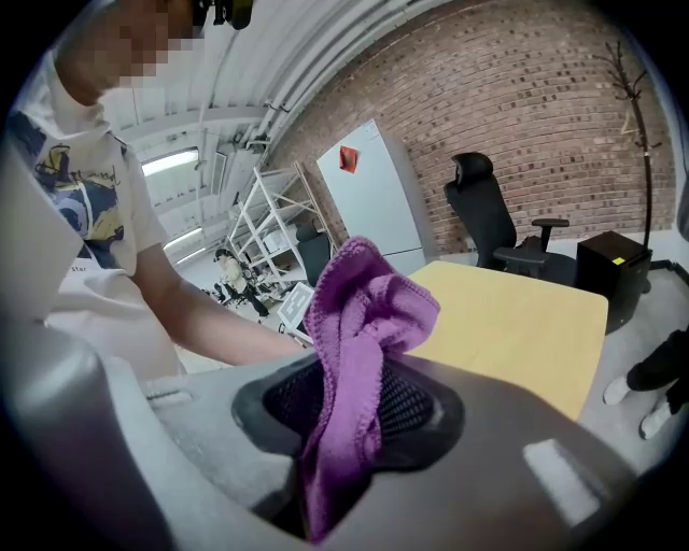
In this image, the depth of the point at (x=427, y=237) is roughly 113.8cm.
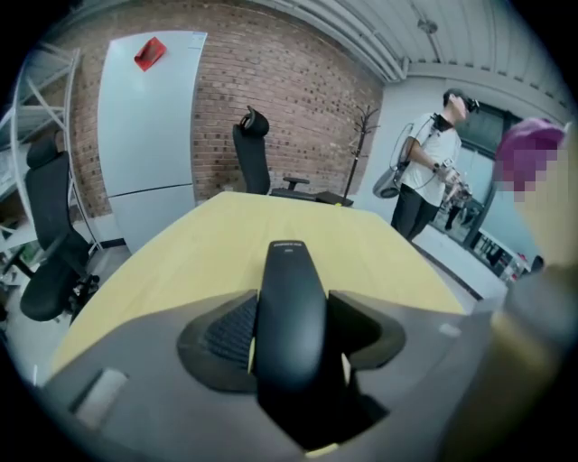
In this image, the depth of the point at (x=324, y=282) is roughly 18.0cm.
